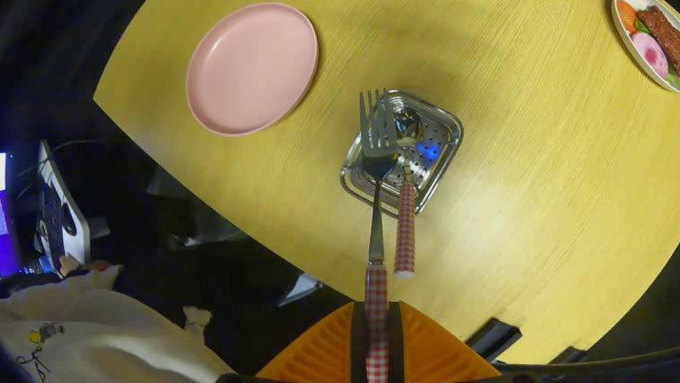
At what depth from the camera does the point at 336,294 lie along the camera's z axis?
382 millimetres

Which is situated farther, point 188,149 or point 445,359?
point 188,149

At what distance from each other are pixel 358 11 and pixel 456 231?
1.076 ft

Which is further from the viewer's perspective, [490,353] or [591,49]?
[490,353]

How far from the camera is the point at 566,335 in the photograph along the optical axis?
279 mm

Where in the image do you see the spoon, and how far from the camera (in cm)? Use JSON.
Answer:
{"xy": [406, 214], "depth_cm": 15.7}

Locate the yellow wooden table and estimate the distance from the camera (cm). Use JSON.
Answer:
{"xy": [536, 171], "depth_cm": 27.3}

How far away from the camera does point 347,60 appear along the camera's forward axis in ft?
1.031

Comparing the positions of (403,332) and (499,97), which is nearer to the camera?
(403,332)

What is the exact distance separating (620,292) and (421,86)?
0.429m

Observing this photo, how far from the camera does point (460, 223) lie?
30.4 cm

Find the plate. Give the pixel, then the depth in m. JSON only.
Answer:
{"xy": [251, 68], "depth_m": 0.344}

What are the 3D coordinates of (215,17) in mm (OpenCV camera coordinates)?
(-209, -309, 357)

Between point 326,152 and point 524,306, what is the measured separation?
0.333 m

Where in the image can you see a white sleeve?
[95,353]

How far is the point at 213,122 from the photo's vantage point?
1.210ft

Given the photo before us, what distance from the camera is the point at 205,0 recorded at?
1.180 ft

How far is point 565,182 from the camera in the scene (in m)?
0.264

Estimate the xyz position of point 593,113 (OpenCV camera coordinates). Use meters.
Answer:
(0.293, -0.109, 0.240)

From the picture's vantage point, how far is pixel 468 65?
10.93 inches

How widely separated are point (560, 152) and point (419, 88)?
0.183 metres

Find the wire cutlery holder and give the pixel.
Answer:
[441,158]
